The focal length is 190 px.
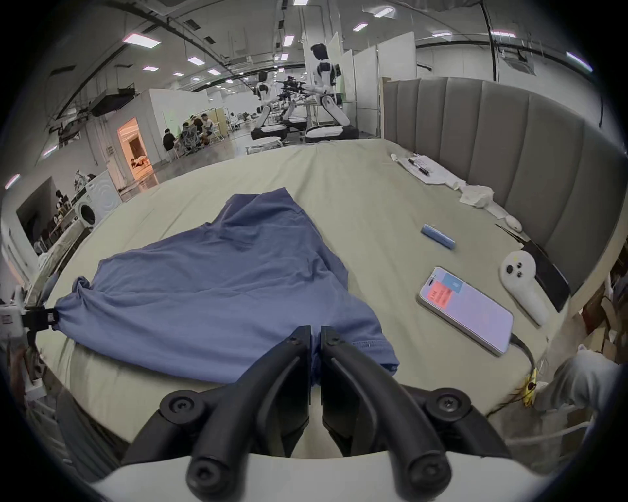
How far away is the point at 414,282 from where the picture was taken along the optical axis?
0.23 m

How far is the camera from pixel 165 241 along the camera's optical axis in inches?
12.58

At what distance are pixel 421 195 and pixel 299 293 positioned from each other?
14.97 inches

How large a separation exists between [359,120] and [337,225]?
162.63 inches

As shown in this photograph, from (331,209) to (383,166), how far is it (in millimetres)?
313

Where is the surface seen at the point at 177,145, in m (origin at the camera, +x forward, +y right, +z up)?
(4.474, -4.593, 3.557)

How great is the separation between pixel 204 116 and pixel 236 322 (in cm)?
736.8

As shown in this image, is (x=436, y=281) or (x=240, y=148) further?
(x=240, y=148)

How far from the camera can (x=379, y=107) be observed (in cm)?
240.8

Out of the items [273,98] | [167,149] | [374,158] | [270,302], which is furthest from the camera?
[167,149]

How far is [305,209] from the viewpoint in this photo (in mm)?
380

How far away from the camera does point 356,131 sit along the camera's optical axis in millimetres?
2119

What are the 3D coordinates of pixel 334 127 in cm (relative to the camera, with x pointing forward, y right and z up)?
(209.8, 27.2, 163.7)

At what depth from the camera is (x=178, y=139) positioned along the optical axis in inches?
172.06

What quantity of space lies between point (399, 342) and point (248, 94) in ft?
24.61

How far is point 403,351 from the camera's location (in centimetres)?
16.9

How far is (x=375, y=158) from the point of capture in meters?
0.60

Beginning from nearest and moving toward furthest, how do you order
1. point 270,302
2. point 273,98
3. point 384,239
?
point 270,302 → point 384,239 → point 273,98

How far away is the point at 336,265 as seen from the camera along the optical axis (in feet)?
0.82

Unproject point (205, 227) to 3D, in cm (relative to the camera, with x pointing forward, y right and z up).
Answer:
(33.0, -21.6, 4.7)

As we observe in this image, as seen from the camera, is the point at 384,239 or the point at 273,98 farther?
the point at 273,98

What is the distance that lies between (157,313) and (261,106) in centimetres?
406.9

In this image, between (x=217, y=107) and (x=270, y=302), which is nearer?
(x=270, y=302)
